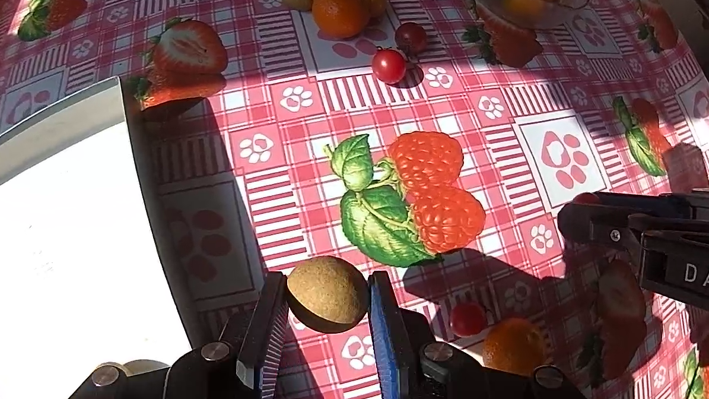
Q1. Copying the photo's arrangement of the round brown fruit at (327, 291) and the red tomato at (468, 319) onto a shelf, which side would the round brown fruit at (327, 291) occupy, left or right?
A1. left

Q2. Which would a tape measure from the camera show a bigger reading for, the orange at (513, 346) or the round brown fruit at (327, 291)?
A2. the orange

Q3. If you extend the line from the round brown fruit at (327, 291) through the orange at (513, 346) beyond the orange at (513, 346), does it keep heading right or left horizontally?
A3. right

Q4. If this photo were placed immediately to the right of another photo, would the red tomato at (468, 319) be closer to the join than to this photo's outer edge?
A4. no

